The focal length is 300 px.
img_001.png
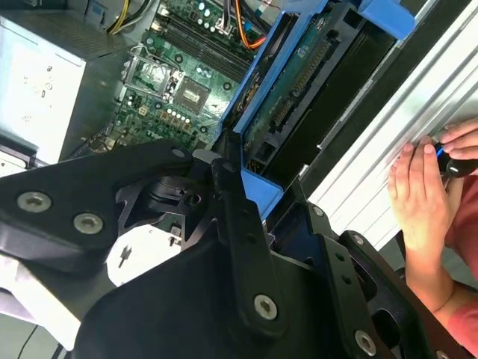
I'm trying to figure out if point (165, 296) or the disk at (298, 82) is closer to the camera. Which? Point (165, 296)
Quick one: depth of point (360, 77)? 0.110 meters
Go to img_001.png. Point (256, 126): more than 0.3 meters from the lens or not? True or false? False
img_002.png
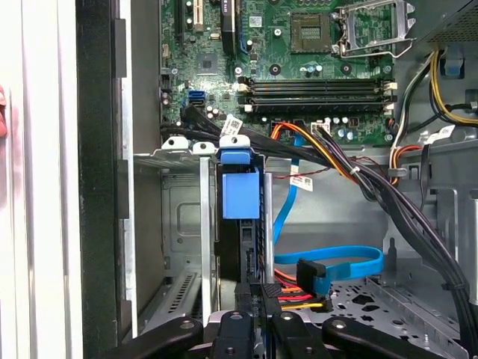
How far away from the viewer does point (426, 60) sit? 0.314 meters
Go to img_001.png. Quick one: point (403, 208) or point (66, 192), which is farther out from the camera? Point (403, 208)
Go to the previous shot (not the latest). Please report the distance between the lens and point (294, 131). 0.122 meters
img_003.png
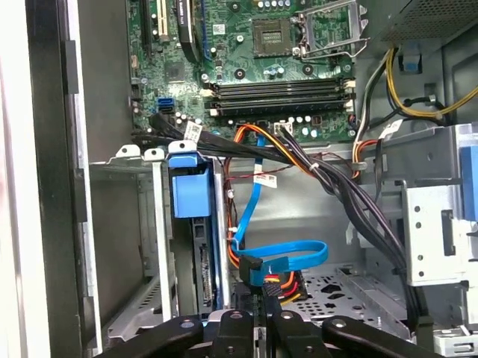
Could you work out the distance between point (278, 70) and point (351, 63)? 0.083 meters
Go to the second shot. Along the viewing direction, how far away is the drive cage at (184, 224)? 0.325 meters
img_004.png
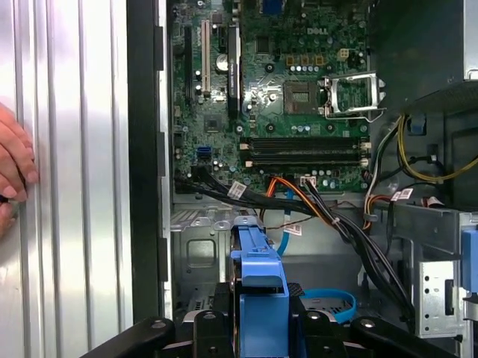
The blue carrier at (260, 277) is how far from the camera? 0.126 meters
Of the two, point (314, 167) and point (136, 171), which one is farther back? Point (314, 167)
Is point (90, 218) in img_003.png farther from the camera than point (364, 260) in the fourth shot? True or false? False
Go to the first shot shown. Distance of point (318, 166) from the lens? 0.303 meters
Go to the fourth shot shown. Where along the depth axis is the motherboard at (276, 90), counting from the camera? 0.371 meters
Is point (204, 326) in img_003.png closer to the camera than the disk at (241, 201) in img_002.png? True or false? True
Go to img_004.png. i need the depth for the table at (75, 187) 0.380 meters
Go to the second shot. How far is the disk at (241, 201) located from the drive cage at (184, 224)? 0.168 meters
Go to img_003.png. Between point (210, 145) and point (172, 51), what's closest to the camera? Point (210, 145)
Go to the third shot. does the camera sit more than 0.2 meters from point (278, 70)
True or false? True
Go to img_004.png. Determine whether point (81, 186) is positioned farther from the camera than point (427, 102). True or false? True
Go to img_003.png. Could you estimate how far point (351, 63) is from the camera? 0.328 meters
